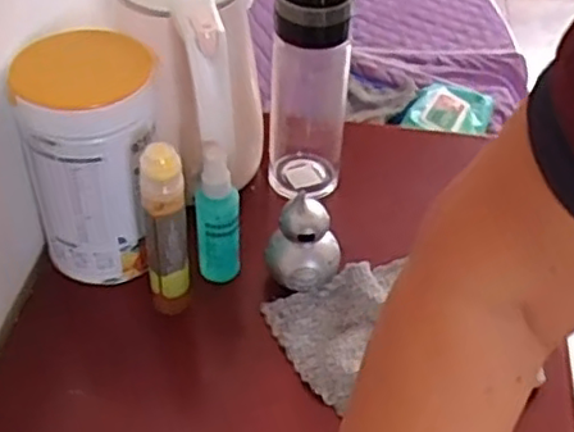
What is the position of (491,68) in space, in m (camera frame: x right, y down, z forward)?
(0.381, -0.276, 1.450)

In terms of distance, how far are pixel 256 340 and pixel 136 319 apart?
0.107 m

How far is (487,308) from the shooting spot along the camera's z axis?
34.1 cm

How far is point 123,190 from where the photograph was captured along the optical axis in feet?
1.966

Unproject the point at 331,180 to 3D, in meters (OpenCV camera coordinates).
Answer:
(0.043, -0.035, 0.760)

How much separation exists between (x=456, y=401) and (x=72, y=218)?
0.366m

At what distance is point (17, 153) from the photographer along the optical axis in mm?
607

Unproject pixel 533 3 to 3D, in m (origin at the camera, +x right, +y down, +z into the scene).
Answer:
(0.816, -0.706, 2.576)

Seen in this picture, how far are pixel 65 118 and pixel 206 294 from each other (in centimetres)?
21.2

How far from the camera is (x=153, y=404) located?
59.3 centimetres

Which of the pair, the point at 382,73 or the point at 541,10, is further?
the point at 541,10

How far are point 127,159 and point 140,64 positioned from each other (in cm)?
9.1

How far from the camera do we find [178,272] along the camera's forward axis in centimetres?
60.4

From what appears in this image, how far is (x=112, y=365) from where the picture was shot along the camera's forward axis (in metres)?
0.618

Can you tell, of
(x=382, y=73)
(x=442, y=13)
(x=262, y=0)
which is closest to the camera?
(x=262, y=0)

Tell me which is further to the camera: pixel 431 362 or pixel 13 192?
pixel 13 192

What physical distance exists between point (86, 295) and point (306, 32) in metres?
0.291

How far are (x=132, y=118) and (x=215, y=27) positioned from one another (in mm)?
96

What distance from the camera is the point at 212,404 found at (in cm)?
59.3

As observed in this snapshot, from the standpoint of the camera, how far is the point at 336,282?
652 mm

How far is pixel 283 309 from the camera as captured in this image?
2.103 ft

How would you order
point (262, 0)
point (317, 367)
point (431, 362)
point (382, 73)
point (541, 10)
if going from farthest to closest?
point (541, 10)
point (382, 73)
point (262, 0)
point (317, 367)
point (431, 362)

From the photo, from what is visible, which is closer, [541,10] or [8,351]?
[8,351]
